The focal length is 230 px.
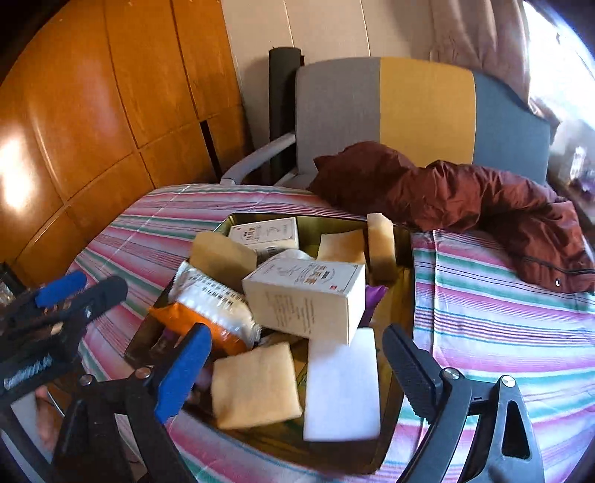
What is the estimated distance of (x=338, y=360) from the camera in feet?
0.550

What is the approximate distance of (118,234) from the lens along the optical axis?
0.520 m

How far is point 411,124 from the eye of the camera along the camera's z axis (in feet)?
2.109

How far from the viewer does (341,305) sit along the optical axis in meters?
0.157

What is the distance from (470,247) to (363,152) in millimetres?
255

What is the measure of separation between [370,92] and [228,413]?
0.962 meters

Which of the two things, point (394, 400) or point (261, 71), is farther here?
point (261, 71)

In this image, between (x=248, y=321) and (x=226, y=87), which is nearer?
(x=248, y=321)

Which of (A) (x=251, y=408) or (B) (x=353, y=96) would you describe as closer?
(A) (x=251, y=408)

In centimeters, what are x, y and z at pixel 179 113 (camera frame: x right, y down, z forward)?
(-55.3, -69.9, 81.1)

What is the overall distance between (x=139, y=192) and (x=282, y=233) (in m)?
0.859

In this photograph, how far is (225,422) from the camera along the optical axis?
130mm

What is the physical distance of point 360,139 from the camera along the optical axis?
777mm

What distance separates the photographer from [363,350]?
17.0 centimetres

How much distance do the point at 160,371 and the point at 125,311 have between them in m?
0.342

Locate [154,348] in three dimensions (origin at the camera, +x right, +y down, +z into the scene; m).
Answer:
(-0.167, 0.103, 0.217)

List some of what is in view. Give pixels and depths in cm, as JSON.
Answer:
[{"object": "orange crinkled snack bag", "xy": [187, 317], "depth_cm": 18.1}, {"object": "tan folded cloth", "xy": [256, 386], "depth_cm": 14.4}, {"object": "white foam slab", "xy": [342, 386], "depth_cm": 15.2}, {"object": "cream cardboard box", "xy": [308, 297], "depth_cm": 16.7}, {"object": "rust-brown padded jacket", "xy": [464, 196], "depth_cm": 26.5}]

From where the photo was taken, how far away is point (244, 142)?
125.8 cm
